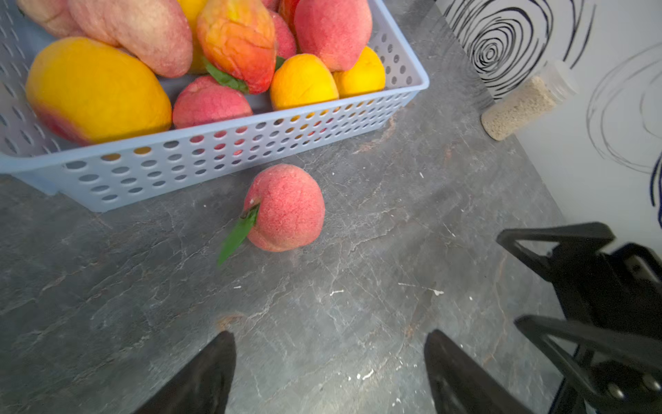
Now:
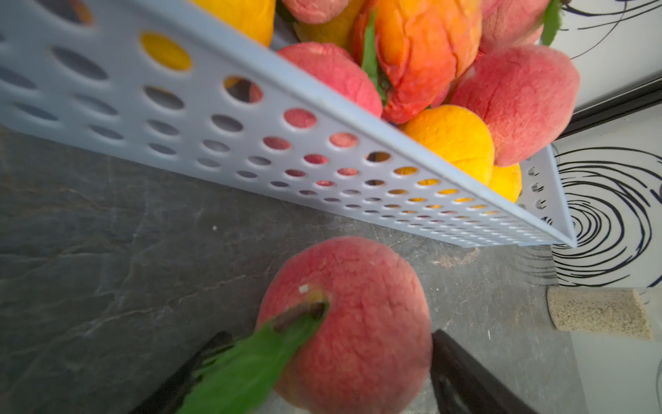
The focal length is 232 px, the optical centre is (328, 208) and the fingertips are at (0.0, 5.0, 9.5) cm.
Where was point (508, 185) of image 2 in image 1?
[366, 75]
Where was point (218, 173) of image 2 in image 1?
[188, 179]
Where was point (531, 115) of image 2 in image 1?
[335, 33]
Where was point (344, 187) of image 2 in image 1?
[248, 148]
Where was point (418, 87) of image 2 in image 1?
[253, 72]
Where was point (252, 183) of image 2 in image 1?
[207, 174]
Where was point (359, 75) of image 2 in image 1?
[218, 92]
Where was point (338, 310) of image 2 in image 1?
[262, 198]
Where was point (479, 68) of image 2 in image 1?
[297, 17]
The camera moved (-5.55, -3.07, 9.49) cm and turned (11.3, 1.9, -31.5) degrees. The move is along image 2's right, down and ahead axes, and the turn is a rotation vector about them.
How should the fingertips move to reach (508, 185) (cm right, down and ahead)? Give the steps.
Same point in image 1: (366, 75)
Lens distortion: small
Corrected for the turn = (366, 75) rotated by (-11.3, -1.9, 31.5) degrees = (403, 162)
Disparity in x = 403 − 508 = -105 px
Pixels from centre = 403 − 328 = 75 px
Depth = (focal length × move right − pixels from centre × move ahead) ÷ disparity = (232 × (-5.55) − 75 × 9.49) ÷ (-105) = (-1287.6 − 711.75) ÷ (-105) = -1999.35 ÷ (-105) = 19.0 cm
Right of the camera = (x − centre x) × depth ÷ focal length = (508 − 328) × 19.0 ÷ 232 = 14.7 cm
Down from the camera = (y − centre y) × depth ÷ focal length = (185 − 208) × 19.0 ÷ 232 = -1.9 cm
From the fingertips = (right, down, depth) − fingertips = (14.7, -1.9, 19.0) − (0.0, 5.0, 9.5) = (14.7, -6.9, 9.5) cm
Between the fingers? no
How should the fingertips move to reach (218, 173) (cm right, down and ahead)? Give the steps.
Same point in image 1: (188, 179)
Lens distortion: small
Corrected for the turn = (188, 179) rotated by (-11.3, -1.9, 31.5) degrees = (206, 153)
Disparity in y = 153 − 173 = -20 px
Pixels from centre = 153 − 208 = -55 px
Depth = (focal length × move down − pixels from centre × move ahead) ÷ disparity = (232 × (-3.07) − (-55) × 9.49) ÷ (-20) = (-712.24 − (-521.95)) ÷ (-20) = -190.29 ÷ (-20) = 9.5 cm
Right of the camera = (x − centre x) × depth ÷ focal length = (218 − 328) × 9.5 ÷ 232 = -4.5 cm
Down from the camera = (y − centre y) × depth ÷ focal length = (173 − 208) × 9.5 ÷ 232 = -1.4 cm
From the fingertips = (right, down, depth) − fingertips = (-4.5, -1.4, 9.5) − (0.0, 5.0, 9.5) = (-4.5, -6.4, 0.0) cm
Between the fingers? no
